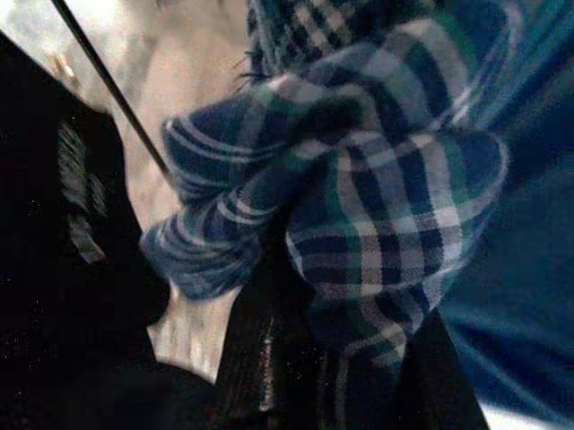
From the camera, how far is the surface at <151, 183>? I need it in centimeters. 82.0 centimeters.
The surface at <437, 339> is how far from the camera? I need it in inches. It's about 2.4 inches away.
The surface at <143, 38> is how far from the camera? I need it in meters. The surface at <143, 38> sits about 0.937 meters away.
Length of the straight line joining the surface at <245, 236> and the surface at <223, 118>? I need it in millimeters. The distance is about 22 millimeters.
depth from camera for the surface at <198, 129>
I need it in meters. That's 0.062 meters.
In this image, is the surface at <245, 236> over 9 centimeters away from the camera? no
